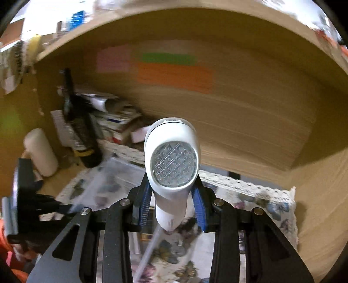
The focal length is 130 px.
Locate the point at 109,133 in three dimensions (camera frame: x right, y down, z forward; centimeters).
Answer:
(-16.7, -2.9, 34.1)

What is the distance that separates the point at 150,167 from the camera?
9.3 centimetres

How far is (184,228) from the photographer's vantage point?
234 mm

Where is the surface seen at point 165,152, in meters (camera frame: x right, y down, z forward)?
(-0.003, 0.006, 0.093)

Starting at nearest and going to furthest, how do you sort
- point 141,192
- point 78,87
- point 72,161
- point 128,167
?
point 141,192 < point 128,167 < point 72,161 < point 78,87

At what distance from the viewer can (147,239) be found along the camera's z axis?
0.682 feet

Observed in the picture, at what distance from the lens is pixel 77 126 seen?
0.274 metres

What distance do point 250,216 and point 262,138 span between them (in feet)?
1.019

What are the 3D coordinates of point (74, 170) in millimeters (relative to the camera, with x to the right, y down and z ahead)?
(-305, 82, 341)

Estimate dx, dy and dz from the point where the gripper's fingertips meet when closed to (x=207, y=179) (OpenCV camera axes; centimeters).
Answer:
(9.4, 5.4, 19.9)

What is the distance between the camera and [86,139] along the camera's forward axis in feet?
1.007

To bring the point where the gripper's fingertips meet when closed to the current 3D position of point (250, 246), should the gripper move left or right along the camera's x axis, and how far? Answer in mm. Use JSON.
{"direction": "right", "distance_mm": 42}

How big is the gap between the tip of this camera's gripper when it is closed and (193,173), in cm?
3.9

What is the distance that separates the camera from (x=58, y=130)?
1.129ft

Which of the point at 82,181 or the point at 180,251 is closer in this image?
the point at 180,251

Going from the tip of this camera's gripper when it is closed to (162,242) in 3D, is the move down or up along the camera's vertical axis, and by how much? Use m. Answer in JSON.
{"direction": "down", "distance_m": 0.152}

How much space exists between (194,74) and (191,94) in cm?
5.1

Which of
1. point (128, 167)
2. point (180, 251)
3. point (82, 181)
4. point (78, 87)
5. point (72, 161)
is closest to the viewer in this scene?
point (180, 251)

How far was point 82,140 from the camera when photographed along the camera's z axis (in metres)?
0.297

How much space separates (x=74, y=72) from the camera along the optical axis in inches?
15.66

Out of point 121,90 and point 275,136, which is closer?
point 275,136

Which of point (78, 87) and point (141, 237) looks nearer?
point (141, 237)

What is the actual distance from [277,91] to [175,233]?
0.383 m

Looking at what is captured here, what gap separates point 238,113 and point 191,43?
0.666 ft

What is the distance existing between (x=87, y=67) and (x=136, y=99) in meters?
0.264

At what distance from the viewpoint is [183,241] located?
0.695 ft

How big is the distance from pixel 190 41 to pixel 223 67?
0.099m
